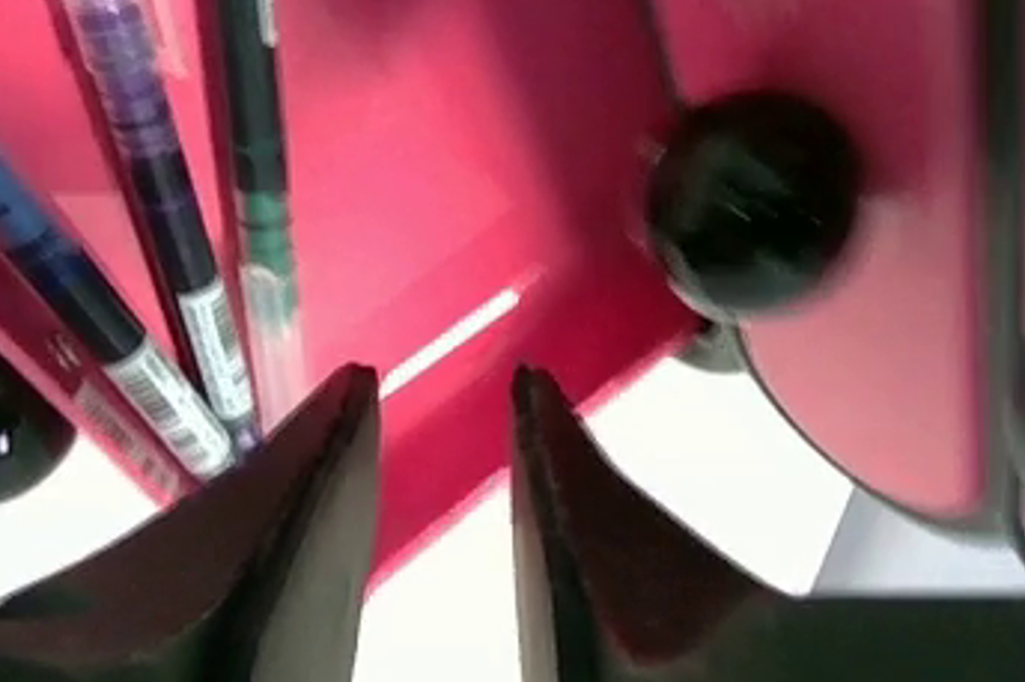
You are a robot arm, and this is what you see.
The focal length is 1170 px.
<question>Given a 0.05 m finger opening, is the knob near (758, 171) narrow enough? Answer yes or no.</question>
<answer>yes</answer>
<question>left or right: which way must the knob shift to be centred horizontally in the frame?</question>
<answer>left</answer>
